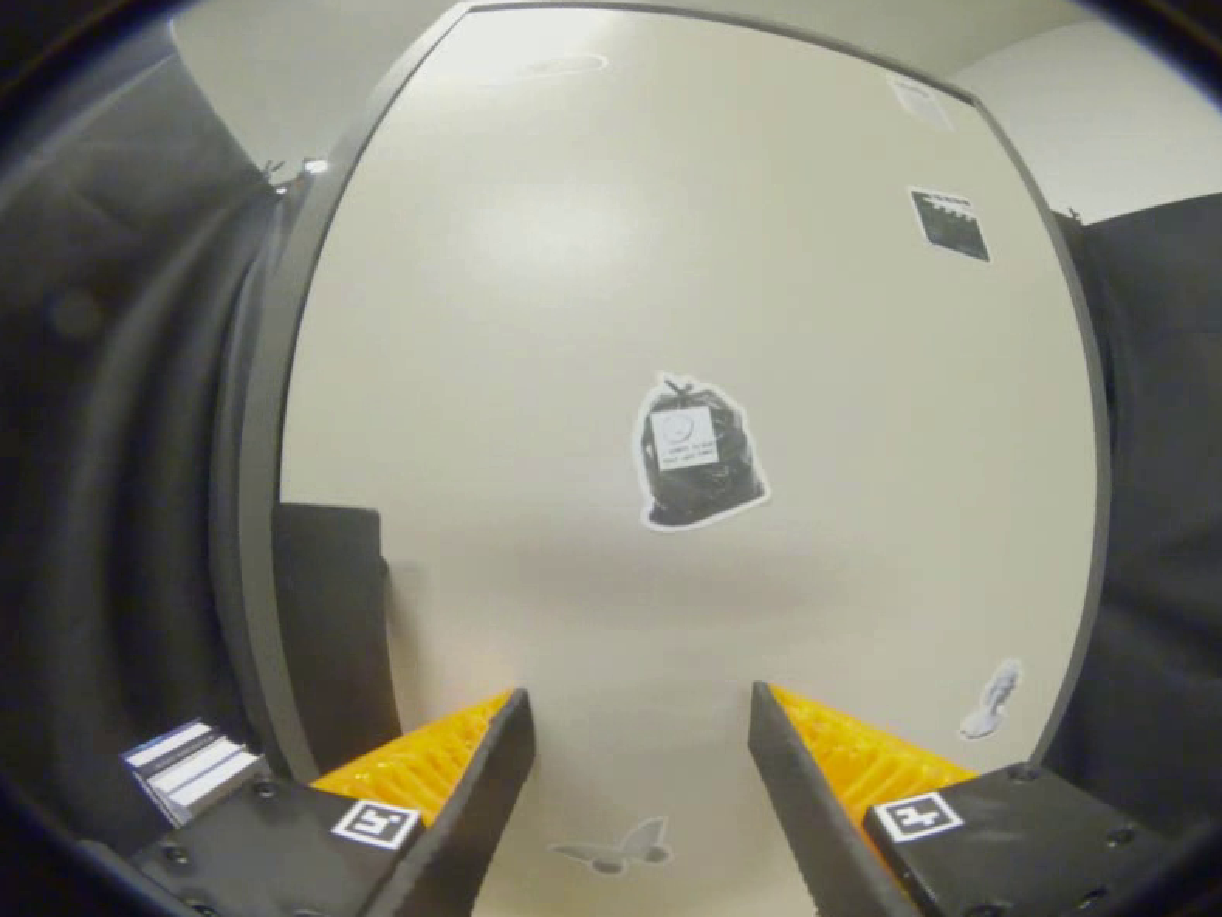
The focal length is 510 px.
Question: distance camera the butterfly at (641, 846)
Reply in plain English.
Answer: The range from the camera to the butterfly at (641, 846) is 16 cm.

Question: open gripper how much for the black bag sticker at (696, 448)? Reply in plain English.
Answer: A gripper closing on the black bag sticker at (696, 448) needs an opening of about 4 cm.

